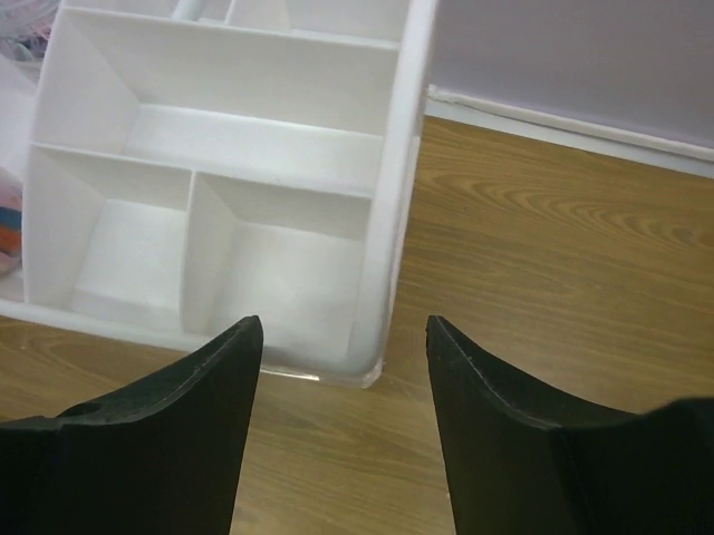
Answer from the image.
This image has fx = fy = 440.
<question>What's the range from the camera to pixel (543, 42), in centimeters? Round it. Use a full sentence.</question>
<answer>The camera is separated from pixel (543, 42) by 36 centimeters.</answer>
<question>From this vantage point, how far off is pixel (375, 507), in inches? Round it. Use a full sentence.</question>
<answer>The camera sees pixel (375, 507) at a depth of 13 inches.</answer>
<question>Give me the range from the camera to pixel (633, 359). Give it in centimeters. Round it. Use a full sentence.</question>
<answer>Pixel (633, 359) sits 36 centimeters from the camera.</answer>
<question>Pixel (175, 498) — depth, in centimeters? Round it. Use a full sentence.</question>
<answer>Measured from the camera, pixel (175, 498) is 8 centimeters away.</answer>
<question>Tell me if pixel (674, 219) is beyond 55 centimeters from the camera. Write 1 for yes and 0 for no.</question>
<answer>0</answer>
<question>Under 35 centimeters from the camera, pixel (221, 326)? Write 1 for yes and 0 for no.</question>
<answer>1</answer>
